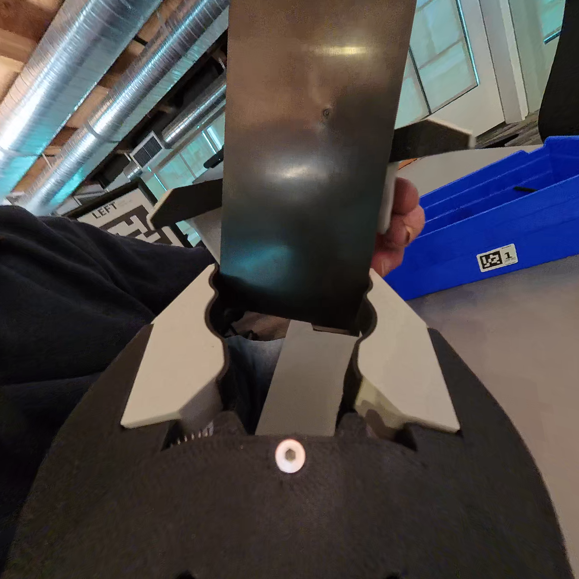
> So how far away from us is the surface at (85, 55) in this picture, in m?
About 2.166 m.
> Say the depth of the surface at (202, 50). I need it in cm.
About 276.0 cm.
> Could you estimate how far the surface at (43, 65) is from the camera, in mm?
About 2179 mm.
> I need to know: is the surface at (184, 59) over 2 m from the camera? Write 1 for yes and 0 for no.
1
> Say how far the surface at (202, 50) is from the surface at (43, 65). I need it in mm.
About 1525 mm.
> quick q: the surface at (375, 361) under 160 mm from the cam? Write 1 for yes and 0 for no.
1
